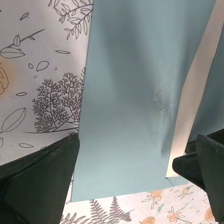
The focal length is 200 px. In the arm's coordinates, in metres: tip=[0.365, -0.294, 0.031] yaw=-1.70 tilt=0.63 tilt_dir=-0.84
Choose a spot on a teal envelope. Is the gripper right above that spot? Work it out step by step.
Teal envelope: pixel (127, 93)
Where the gripper would land: (125, 127)
Gap right in the picture ≈ 0.001 m
Gap up in the picture ≈ 0.029 m
Picture right, in the arm's axes = (cos(yaw), sin(yaw)) = (cos(-1.70), sin(-1.70)) = (-0.129, -0.992)
Picture up, in the arm's axes = (-sin(yaw), cos(yaw)) = (0.992, -0.129)
Move = gap right × picture right + gap up × picture up = 0.001 × (-0.129, -0.992) + 0.029 × (0.992, -0.129) = (0.029, -0.005) m
New position = tip + move = (0.365, -0.294) + (0.029, -0.005) = (0.394, -0.299) m
Length of the move = √(0.029² + (-0.005)²) = 0.029 m
Lined up (within 0.02 m)? 0.029 ≥ 0.02, so no
